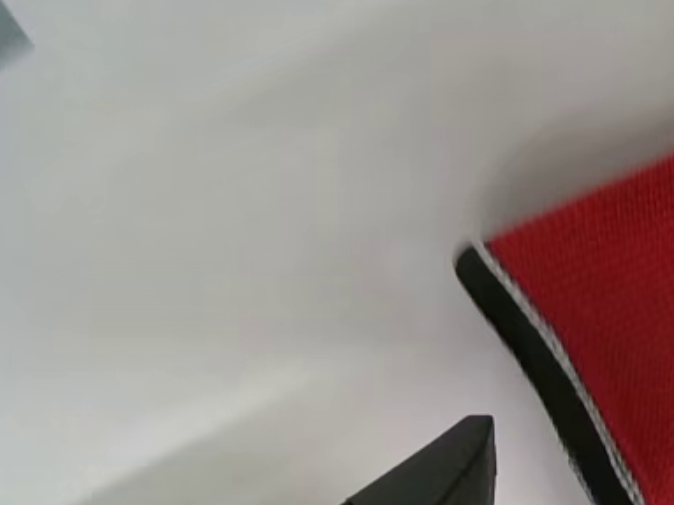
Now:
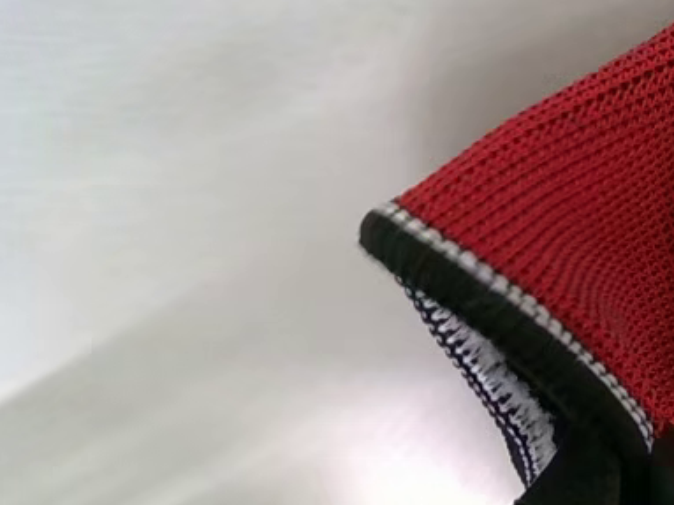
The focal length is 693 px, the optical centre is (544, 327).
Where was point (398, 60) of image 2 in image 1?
[489, 152]
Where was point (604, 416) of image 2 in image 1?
moved
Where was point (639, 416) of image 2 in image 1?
moved
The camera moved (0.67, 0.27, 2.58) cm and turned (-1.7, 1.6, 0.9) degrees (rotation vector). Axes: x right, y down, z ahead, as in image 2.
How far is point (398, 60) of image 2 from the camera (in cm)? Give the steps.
Match in image 1: (489, 152)
Lens distortion: small
Without the rotation = (489, 152) rotated by (1.7, -1.6, -0.9) degrees = (466, 131)
Shift in y = 131 − 60 = 71 px
Pixels from centre = 131 − 327 = -196 px
Depth = (focal length × move down − pixels from centre × move ahead) / shift = (693 × 0.27 − (-196) × 2.58) / 71 = (187.11 − (-505.68)) / 71 = 692.79 / 71 = 9.8 cm
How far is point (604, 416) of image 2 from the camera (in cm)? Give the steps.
Match in image 1: it moved, so can't triangulate
Depth by eye ≈ 9.1 cm
